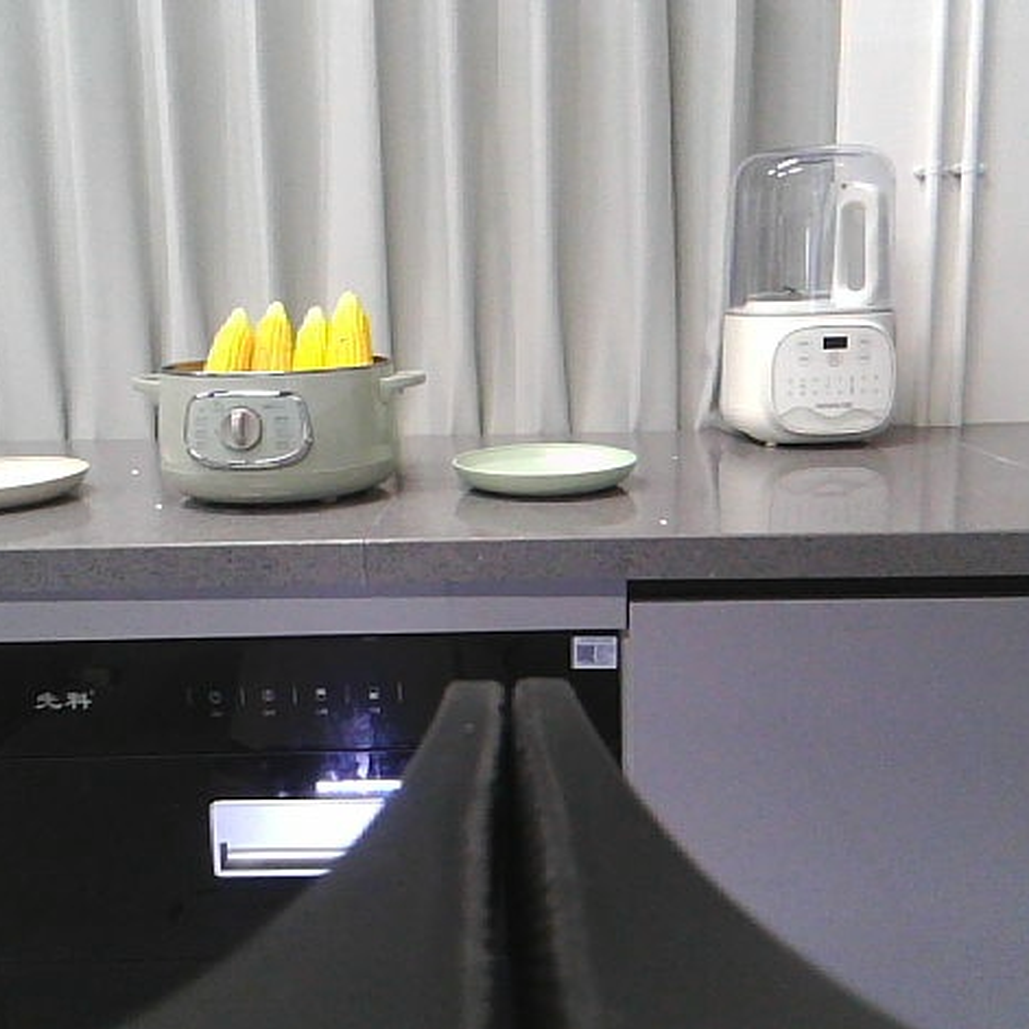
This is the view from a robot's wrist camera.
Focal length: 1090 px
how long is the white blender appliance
about 35.5cm

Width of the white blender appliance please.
about 21.5cm

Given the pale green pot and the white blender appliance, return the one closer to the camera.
the pale green pot

